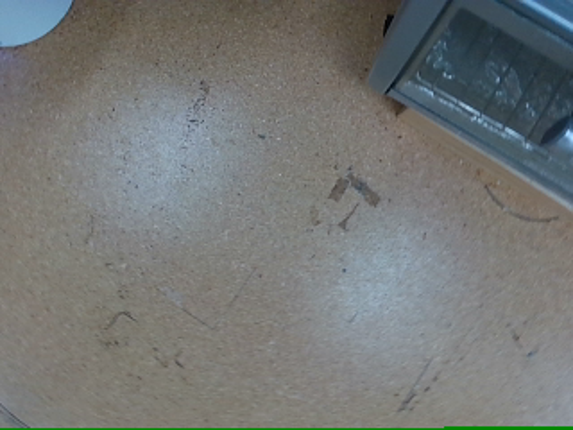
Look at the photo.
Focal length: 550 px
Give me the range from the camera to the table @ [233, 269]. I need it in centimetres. 52.8 centimeters, roughly.
